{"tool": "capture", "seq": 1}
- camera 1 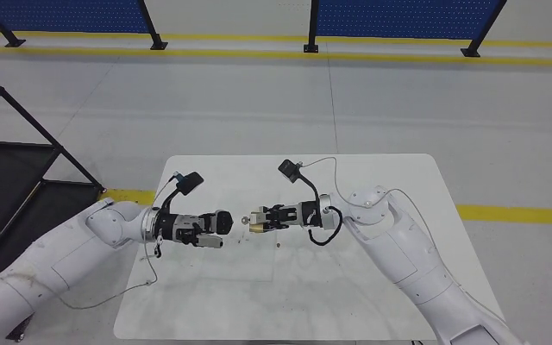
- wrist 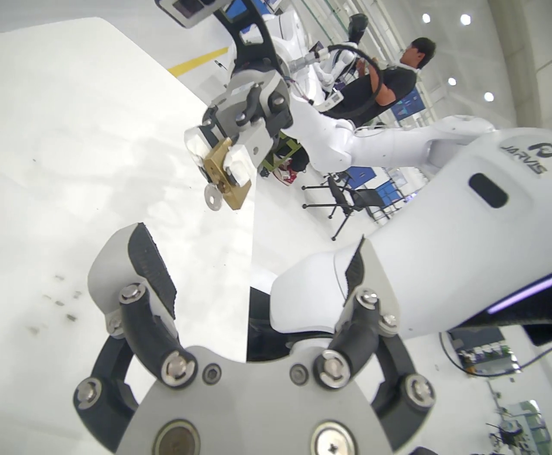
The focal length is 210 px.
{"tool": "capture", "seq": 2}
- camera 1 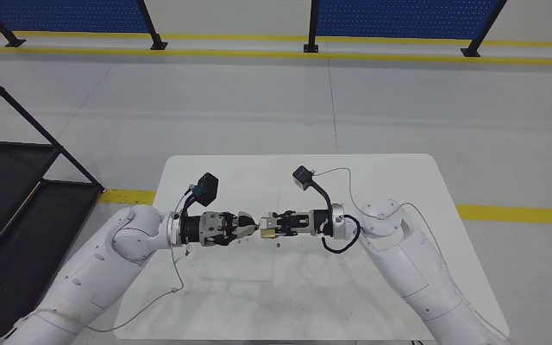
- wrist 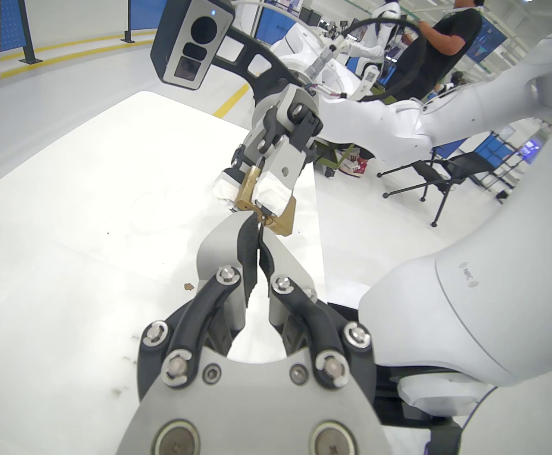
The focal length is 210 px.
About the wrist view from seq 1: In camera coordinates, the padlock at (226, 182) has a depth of one hundred forty-three millimetres.
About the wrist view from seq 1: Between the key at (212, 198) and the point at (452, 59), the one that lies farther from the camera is the point at (452, 59).
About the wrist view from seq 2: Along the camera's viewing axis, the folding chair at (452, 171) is two thousand thirteen millimetres out.
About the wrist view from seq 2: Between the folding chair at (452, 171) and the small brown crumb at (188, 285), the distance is two thousand seven hundred seventy-nine millimetres.
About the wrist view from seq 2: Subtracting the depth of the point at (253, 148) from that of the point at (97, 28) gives one thousand eight hundred thirty-one millimetres.
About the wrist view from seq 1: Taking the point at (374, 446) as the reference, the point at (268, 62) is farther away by one hundred fifty-seven millimetres.
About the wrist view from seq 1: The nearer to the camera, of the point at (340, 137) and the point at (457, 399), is the point at (340, 137).
